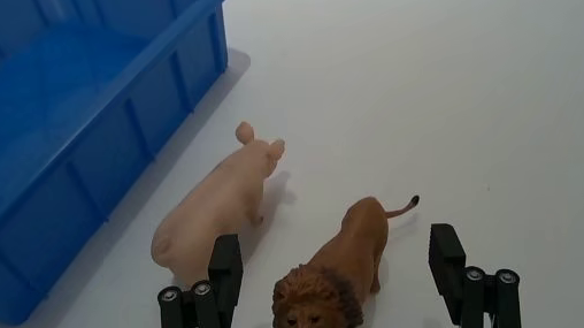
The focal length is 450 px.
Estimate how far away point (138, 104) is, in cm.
24.9
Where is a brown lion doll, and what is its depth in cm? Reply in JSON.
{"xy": [320, 298], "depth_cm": 16.4}
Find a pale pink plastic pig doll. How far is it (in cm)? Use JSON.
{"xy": [215, 210], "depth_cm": 20.7}
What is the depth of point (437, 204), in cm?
27.2
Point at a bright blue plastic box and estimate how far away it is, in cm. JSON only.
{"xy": [90, 46], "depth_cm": 35.9}
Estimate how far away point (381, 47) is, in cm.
37.9
